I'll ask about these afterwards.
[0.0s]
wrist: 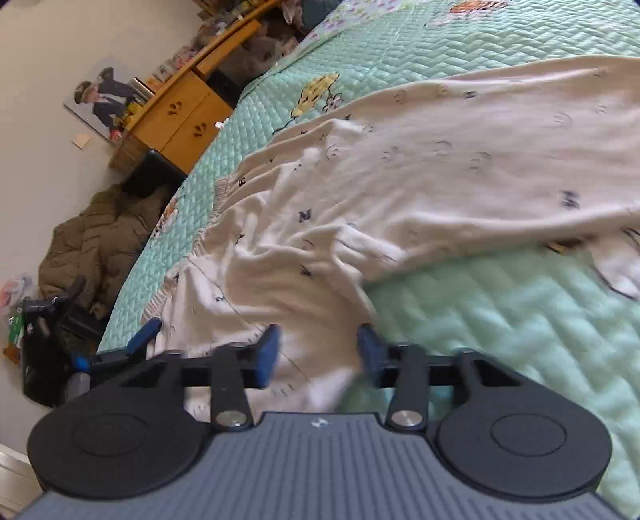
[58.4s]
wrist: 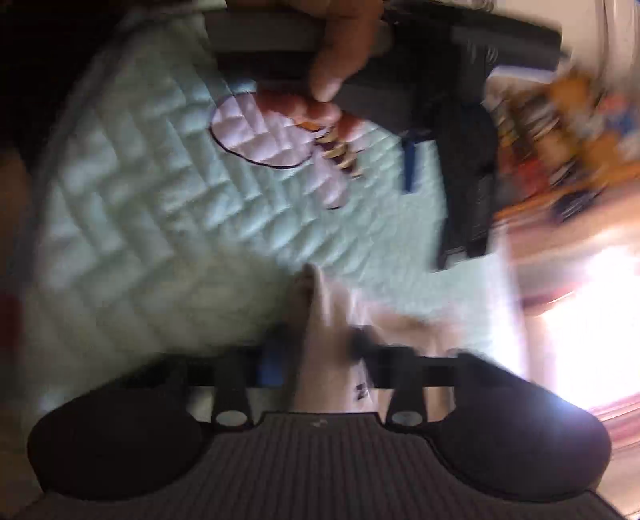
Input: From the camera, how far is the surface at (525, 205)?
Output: 184.0 cm
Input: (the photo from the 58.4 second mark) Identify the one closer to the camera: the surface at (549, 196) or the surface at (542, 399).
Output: the surface at (542, 399)
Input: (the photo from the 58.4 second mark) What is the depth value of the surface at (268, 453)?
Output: 4.6 cm
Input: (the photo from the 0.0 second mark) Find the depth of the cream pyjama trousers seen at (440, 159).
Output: 19.1 cm
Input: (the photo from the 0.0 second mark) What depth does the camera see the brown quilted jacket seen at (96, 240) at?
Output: 98.7 cm
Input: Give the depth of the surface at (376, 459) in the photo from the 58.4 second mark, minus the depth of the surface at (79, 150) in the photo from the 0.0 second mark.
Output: -108.1 cm
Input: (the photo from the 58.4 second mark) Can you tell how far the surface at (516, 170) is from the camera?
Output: 184.9 cm
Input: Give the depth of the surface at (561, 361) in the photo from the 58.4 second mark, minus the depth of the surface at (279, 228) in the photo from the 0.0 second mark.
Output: 140.5 cm
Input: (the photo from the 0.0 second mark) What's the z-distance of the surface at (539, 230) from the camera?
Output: 12.4 cm
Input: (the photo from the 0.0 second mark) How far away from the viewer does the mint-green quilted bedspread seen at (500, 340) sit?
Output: 11.5 cm
